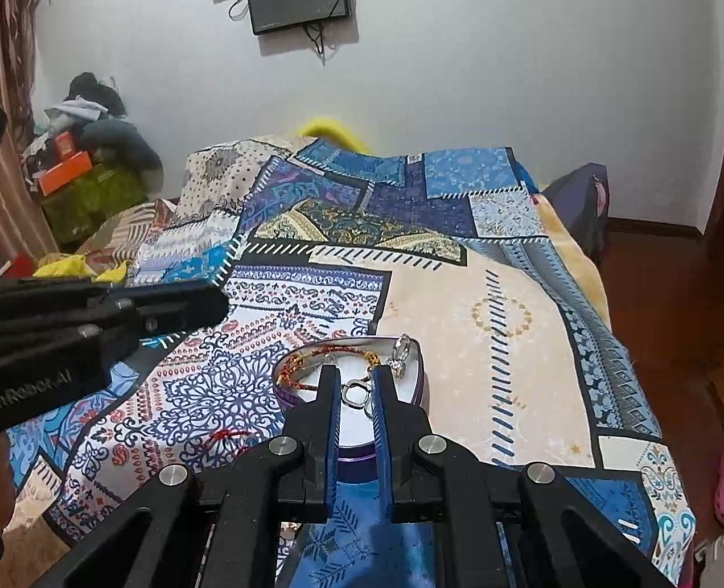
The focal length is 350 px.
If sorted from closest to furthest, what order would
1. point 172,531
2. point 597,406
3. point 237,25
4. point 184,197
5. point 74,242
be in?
point 172,531, point 597,406, point 184,197, point 237,25, point 74,242

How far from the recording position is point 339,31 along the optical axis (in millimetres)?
1116

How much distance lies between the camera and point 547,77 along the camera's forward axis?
3.605 feet

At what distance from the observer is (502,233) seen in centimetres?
56.0

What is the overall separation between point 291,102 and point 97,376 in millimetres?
1537

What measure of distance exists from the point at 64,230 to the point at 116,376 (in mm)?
1720

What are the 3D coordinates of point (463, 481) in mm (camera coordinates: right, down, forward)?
(23, 41, 67)

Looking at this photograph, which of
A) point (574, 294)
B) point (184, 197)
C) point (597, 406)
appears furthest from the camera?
point (184, 197)

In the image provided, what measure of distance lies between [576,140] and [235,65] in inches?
60.67

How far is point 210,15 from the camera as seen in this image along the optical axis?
107.3 cm

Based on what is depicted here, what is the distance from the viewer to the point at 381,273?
0.346m

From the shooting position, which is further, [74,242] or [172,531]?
[74,242]

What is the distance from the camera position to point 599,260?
48.66 inches

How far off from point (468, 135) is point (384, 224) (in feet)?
3.832

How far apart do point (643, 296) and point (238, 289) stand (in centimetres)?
152.6

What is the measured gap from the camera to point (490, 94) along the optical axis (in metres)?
1.202

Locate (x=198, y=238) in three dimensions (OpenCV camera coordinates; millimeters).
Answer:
(-288, -98, 571)

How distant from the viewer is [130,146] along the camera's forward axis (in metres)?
1.361

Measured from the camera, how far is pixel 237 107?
1361 mm

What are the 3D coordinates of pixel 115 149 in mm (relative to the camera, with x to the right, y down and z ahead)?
(-1207, -710, 1309)

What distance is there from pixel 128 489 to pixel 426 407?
0.207 metres

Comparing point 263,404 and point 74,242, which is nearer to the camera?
point 263,404

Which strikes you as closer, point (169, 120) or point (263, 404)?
point (263, 404)
